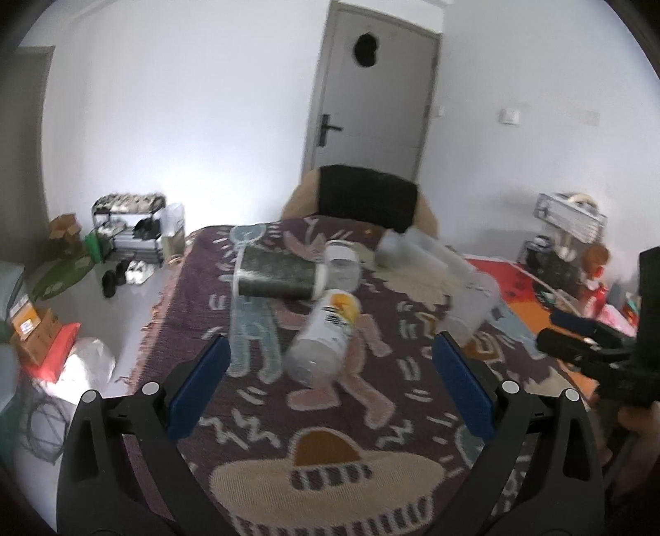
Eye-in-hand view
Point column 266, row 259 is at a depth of 37.2 cm.
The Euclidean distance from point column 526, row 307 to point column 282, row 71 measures 182.2 cm.
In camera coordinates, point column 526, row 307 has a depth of 50.6 cm.
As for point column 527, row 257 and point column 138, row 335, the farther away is point column 138, row 335.
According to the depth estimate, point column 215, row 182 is 162.9 cm from the camera.
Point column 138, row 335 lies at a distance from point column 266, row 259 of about 124.1 cm.
